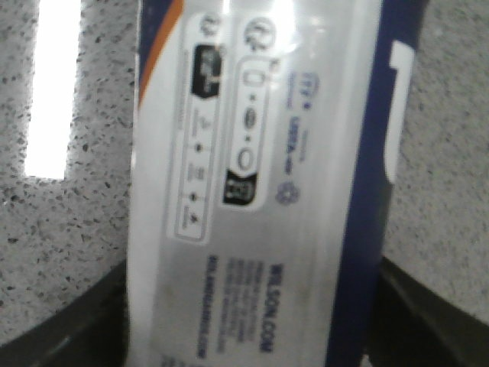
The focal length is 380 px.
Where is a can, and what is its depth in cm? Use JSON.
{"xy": [270, 106], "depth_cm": 6.0}
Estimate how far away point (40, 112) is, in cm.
14.9
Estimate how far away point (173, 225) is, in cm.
6.4
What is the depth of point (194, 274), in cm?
6.3
